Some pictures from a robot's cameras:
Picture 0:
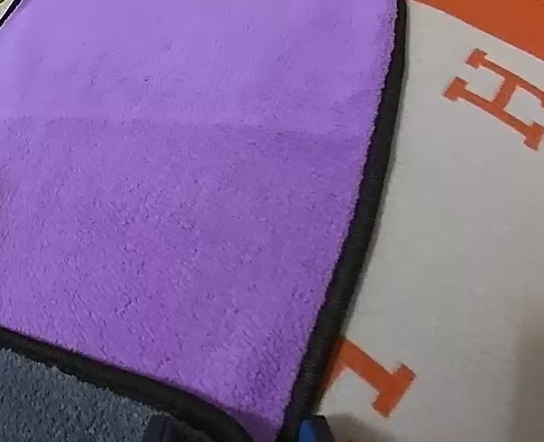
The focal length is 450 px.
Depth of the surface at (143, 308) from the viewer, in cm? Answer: 14
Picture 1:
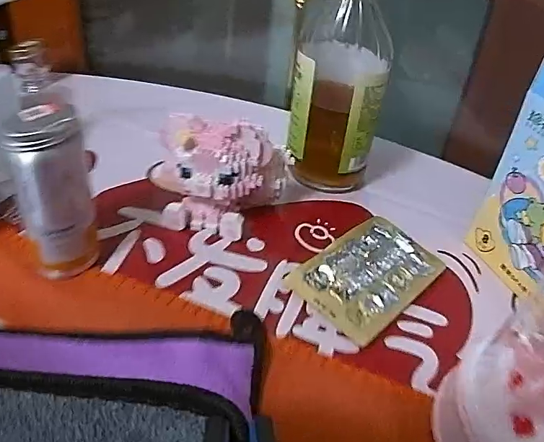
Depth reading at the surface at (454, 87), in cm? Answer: 48
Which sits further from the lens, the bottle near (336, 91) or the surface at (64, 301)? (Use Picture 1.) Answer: bottle near (336, 91)
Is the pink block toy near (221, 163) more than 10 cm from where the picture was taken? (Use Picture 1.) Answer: Yes.
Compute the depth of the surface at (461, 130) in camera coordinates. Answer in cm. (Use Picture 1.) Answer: 51
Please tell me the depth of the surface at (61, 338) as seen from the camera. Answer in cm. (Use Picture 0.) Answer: 14
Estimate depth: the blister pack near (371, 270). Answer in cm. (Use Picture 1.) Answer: 31
